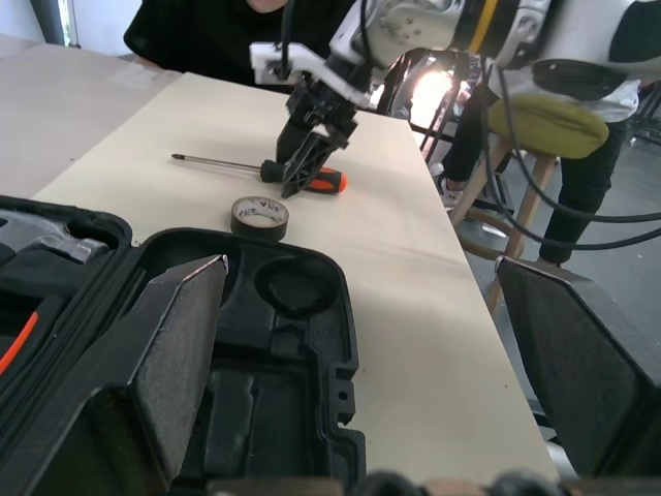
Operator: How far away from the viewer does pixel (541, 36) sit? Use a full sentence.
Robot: The estimated depth of pixel (541, 36) from the camera is 11.5 inches.
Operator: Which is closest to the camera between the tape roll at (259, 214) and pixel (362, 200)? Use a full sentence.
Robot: Between the tape roll at (259, 214) and pixel (362, 200), the lens is nearest to the tape roll at (259, 214).
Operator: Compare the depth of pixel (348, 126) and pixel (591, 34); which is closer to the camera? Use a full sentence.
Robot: Of pixel (348, 126) and pixel (591, 34), the one in front from the camera's view is pixel (591, 34).
